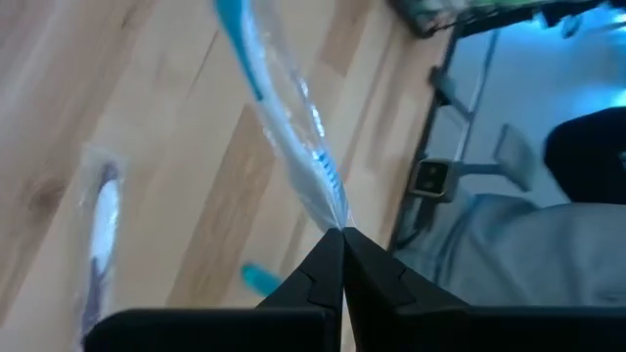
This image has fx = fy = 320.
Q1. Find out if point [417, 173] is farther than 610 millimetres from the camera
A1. no

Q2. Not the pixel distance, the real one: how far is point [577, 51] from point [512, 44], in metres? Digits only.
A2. 1.255

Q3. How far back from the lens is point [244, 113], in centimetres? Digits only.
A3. 26.5

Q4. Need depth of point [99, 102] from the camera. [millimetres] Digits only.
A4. 204

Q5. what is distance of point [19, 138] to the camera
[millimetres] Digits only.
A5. 183

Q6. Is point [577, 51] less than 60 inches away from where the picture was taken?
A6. no

